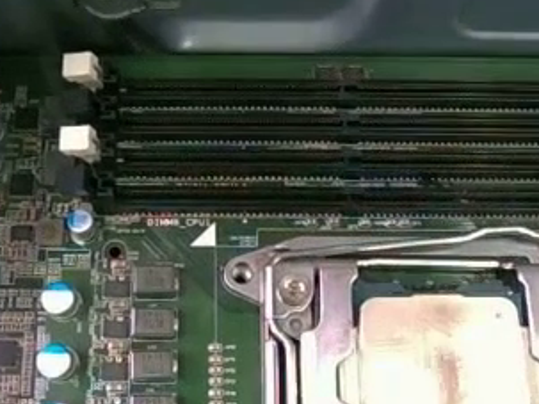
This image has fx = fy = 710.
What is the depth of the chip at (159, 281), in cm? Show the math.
Actual size ≈ 1.1 cm
Endpoints: (132, 281), (176, 281)
Apparent size = 176 − 132 = 44 px
Depth = focal length × actual size / apparent size = 710 × 1.1 / 44 = 17.8 cm
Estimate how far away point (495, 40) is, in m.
0.190
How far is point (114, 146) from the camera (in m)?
0.179
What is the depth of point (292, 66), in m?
0.193
